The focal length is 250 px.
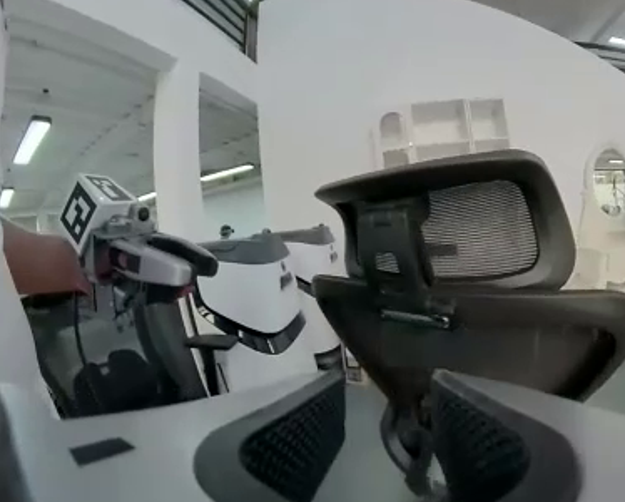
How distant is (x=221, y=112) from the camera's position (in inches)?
110.70

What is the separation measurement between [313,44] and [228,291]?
2.234 metres

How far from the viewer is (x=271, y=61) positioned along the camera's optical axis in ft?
7.182

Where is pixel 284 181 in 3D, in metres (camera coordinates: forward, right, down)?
(2.259, -0.256, -0.610)

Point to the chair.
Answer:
(472, 250)

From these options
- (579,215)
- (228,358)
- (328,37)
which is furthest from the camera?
(328,37)

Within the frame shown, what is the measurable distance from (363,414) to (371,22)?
2.869 m

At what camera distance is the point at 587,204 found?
1.192 metres

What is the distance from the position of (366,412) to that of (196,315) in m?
0.993

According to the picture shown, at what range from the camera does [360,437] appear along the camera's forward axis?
1.061 meters

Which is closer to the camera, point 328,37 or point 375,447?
point 375,447

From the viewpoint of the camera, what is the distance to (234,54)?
1.963m

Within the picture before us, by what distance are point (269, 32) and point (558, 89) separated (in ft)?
8.843

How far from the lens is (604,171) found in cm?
108.9

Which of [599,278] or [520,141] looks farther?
[520,141]

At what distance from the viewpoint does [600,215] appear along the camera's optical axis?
1.137m

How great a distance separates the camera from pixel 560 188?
4.181ft

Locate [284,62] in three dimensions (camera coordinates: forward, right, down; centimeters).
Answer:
(212.0, -34.7, -173.9)
